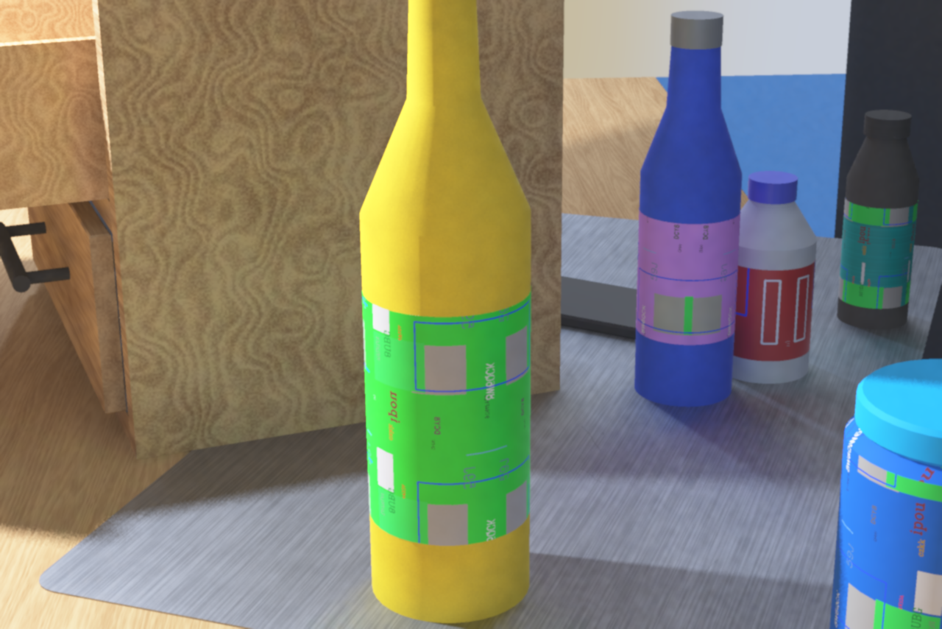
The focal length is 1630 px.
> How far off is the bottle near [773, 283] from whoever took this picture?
Maybe 99.4cm.
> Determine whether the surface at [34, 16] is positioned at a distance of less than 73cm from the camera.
No
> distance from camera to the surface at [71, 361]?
I'd say 106.6cm.
